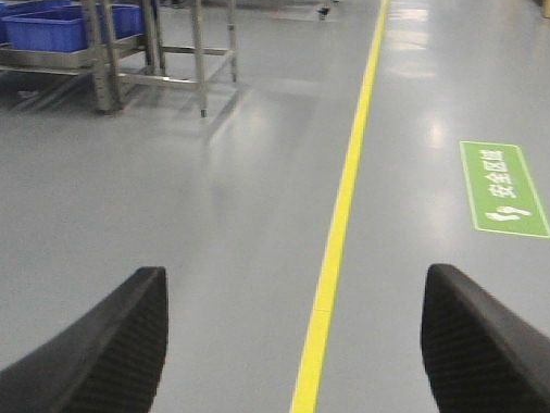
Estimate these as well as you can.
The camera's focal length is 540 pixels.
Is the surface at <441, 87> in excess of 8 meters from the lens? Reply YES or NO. NO
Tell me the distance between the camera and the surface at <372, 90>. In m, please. 3.19 meters
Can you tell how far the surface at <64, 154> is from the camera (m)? 2.51 meters
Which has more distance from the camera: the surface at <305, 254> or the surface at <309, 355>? The surface at <305, 254>
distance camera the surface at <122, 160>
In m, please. 2.46 meters
